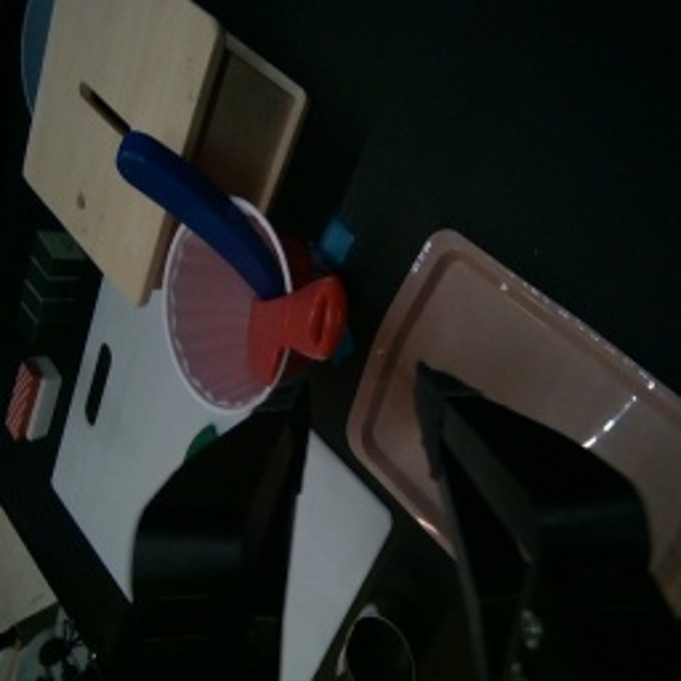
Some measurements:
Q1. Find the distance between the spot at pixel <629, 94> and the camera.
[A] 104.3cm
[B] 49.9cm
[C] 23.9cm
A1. C

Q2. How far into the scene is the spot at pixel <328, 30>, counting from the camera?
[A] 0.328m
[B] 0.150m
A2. A

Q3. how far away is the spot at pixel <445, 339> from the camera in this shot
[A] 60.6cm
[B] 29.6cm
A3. B

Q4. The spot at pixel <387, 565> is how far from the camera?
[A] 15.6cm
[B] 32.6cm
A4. B

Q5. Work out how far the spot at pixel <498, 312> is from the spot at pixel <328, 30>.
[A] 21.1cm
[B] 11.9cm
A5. A

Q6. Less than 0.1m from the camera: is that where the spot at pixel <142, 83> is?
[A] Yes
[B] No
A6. B

